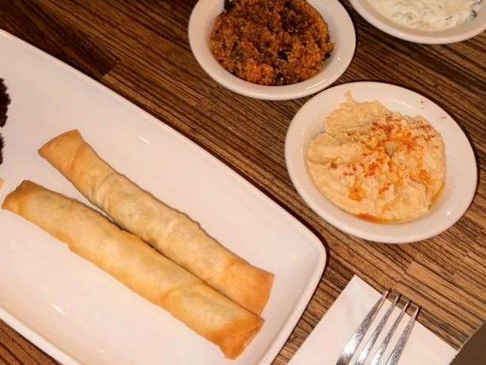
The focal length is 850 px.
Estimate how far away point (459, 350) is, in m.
0.447
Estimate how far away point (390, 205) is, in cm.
47.7
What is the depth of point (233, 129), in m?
0.524
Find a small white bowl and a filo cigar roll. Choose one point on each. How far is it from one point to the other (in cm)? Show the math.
Small white bowl: pixel (402, 105), depth ≈ 51.9 cm
Filo cigar roll: pixel (138, 266), depth ≈ 44.5 cm
Gap in the image plane ≈ 17.4 cm
Depth gap = 51.9 - 44.5 = 7.4 cm
Distance = √(gap in the image plane² + depth gap²) = √(17.4² + 7.4²) = 18.9 cm
